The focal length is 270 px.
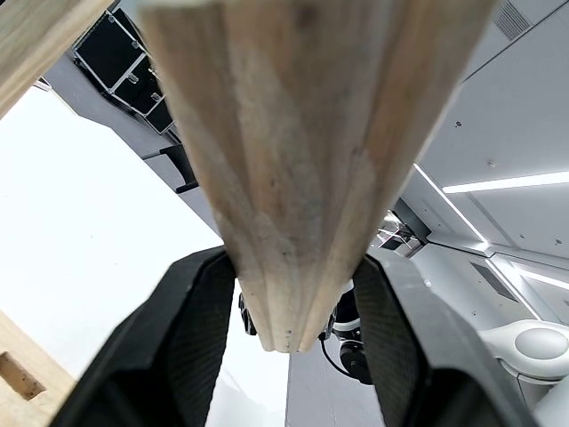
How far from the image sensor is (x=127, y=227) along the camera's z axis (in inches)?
17.06

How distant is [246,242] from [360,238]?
0.031 m

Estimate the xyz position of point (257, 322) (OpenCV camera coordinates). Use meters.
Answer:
(-0.015, 0.041, 0.122)

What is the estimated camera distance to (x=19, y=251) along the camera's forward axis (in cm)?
25.8

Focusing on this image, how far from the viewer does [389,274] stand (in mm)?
69

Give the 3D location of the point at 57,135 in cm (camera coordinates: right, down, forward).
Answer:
(-41.1, -17.1, 47.5)

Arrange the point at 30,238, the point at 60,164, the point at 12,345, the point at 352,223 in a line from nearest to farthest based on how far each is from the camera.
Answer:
1. the point at 352,223
2. the point at 12,345
3. the point at 30,238
4. the point at 60,164

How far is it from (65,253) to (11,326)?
0.138 m

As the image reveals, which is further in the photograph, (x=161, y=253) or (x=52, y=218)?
(x=161, y=253)

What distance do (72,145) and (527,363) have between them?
74.3cm

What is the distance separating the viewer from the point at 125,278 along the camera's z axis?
0.345 m

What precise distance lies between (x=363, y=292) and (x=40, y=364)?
0.759 feet

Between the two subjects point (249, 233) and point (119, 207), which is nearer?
point (249, 233)

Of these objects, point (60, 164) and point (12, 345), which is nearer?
point (12, 345)

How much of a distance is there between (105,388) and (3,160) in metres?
0.444

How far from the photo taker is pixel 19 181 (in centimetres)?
32.6

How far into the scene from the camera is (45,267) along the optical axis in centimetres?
26.9

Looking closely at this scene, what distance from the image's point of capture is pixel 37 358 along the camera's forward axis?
0.185 meters

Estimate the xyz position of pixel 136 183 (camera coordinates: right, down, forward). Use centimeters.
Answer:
(-32.7, -10.3, 57.4)

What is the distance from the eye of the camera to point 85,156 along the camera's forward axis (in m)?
0.500

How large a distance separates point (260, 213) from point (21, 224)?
35.3cm

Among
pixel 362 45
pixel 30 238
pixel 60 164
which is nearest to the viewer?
pixel 362 45

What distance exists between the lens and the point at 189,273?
7.1 centimetres
